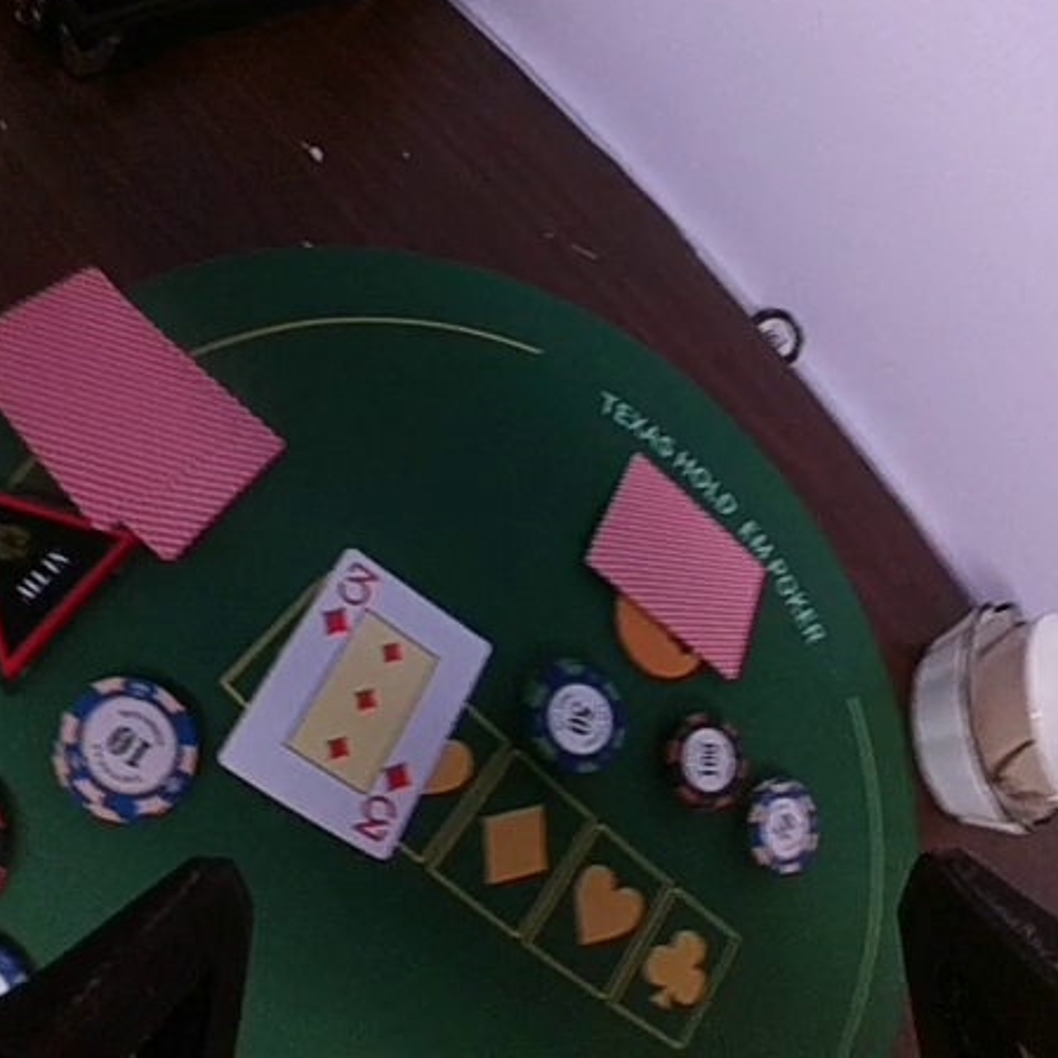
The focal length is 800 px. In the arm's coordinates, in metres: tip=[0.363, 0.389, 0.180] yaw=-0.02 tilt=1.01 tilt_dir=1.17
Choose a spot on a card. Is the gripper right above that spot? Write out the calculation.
Card: at (342, 734)
Going straight down, the gripper lands at: (311, 886)
Gap right in the picture ≈ 0.008 m
Gap up in the picture ≈ 0.051 m
Picture right, in the arm's axes = (cos(yaw), sin(yaw)) = (cos(-0.02), sin(-0.02)) = (1.000, -0.020)
Picture up, in the arm's axes = (-sin(yaw), cos(yaw)) = (0.020, 1.000)
Move = gap right × picture right + gap up × picture up = 0.008 × (1.000, -0.020) + 0.051 × (0.020, 1.000) = (0.009, 0.051) m
Target = tip + move = (0.363, 0.389) + (0.009, 0.051) = (0.372, 0.440) m
Length of the move = √(0.009² + 0.051²) = 0.052 m
Lined up (within 0.02 m)? 0.052 ≥ 0.02, so no
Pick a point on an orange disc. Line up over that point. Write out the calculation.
Orange disc: at (656, 651)
Going straight down, the gripper lands at: (311, 886)
Gap right in the picture ≈ 0.136 m
Gap up in the picture ≈ 0.099 m
Picture right, in the arm's axes = (cos(yaw), sin(yaw)) = (cos(-0.02), sin(-0.02)) = (1.000, -0.020)
Picture up, in the arm's axes = (-sin(yaw), cos(yaw)) = (0.020, 1.000)
Move = gap right × picture right + gap up × picture up = 0.136 × (1.000, -0.020) + 0.099 × (0.020, 1.000) = (0.138, 0.096) m
Target = tip + move = (0.363, 0.389) + (0.138, 0.096) = (0.501, 0.485) m
Length of the move = √(0.138² + 0.096²) = 0.168 m
Lined up already (within 0.02 m)? 0.168 ≥ 0.02, so no
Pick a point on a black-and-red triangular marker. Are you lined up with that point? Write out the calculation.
Black-and-red triangular marker: at (38, 557)
Going straight down, the gripper lands at: (311, 886)
Gap right in the picture ≈ -0.097 m
Gap up in the picture ≈ 0.083 m
Picture right, in the arm's axes = (cos(yaw), sin(yaw)) = (cos(-0.02), sin(-0.02)) = (1.000, -0.020)
Picture up, in the arm's axes = (-sin(yaw), cos(yaw)) = (0.020, 1.000)
Move = gap right × picture right + gap up × picture up = -0.097 × (1.000, -0.020) + 0.083 × (0.020, 1.000) = (-0.095, 0.085) m
Target = tip + move = (0.363, 0.389) + (-0.095, 0.085) = (0.268, 0.474) m
Length of the move = √((-0.095)² + 0.085²) = 0.127 m
Lined up (within 0.02 m)? 0.127 ≥ 0.02, so no
